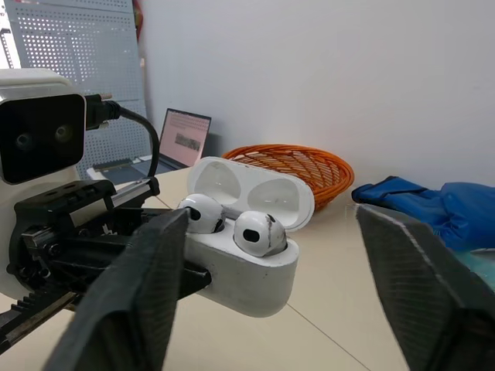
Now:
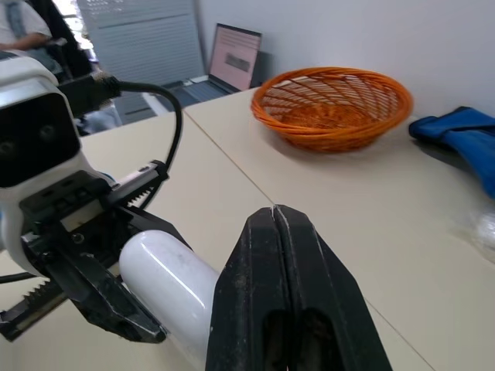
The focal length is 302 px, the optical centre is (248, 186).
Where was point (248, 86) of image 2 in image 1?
hidden
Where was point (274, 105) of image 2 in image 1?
hidden
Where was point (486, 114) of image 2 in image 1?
[411, 181]
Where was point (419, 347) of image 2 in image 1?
out of view
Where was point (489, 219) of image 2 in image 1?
hidden
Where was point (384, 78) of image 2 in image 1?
[326, 153]
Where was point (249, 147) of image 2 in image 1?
hidden
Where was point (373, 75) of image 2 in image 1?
[315, 151]
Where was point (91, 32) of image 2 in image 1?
hidden
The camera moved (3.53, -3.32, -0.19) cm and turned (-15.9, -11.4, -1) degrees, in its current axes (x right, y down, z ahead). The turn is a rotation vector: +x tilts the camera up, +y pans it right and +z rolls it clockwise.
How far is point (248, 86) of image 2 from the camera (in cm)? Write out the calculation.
In image 1: hidden, so can't triangulate
Depth by eye ≈ 96.8 cm
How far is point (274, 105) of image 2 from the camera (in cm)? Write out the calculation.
In image 1: hidden, so can't triangulate
Depth by eye ≈ 62.7 cm
